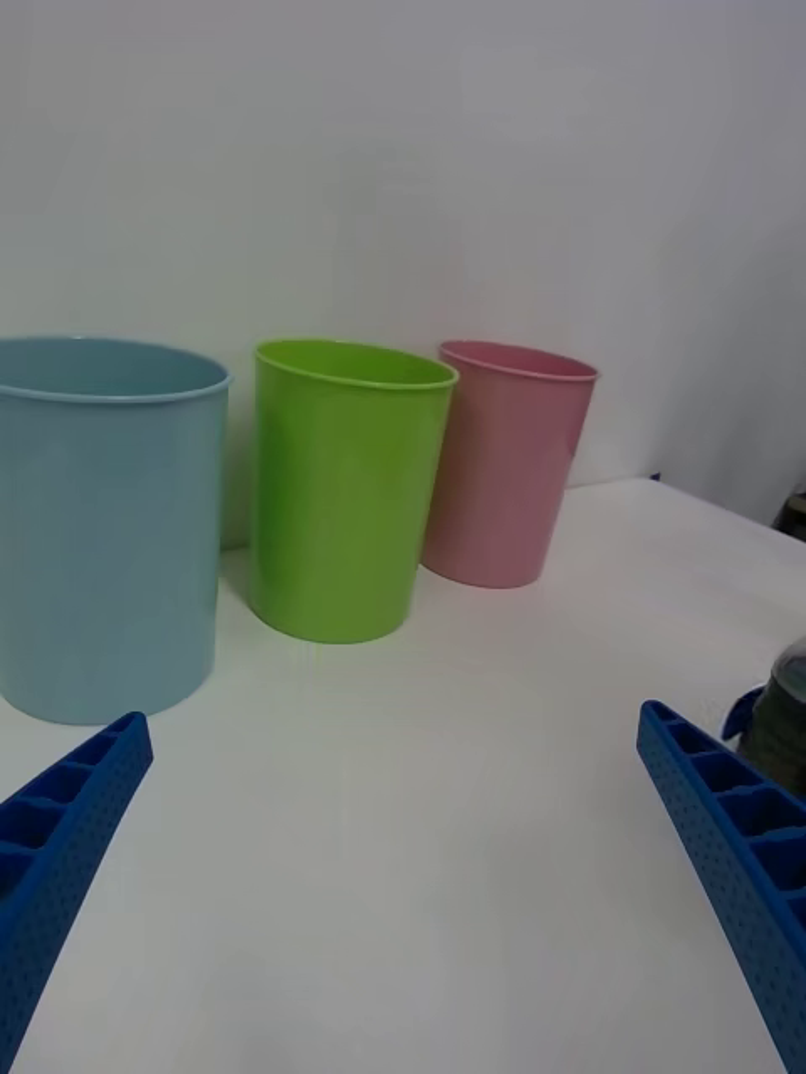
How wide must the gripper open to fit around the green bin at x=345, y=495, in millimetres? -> 136mm
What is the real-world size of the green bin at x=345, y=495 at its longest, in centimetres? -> 26.1cm
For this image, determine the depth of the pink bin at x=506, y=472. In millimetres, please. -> 590mm
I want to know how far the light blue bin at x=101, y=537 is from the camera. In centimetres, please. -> 36.3cm
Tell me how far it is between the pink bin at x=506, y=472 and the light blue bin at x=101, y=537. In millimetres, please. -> 350mm
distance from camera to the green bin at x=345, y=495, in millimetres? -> 469mm
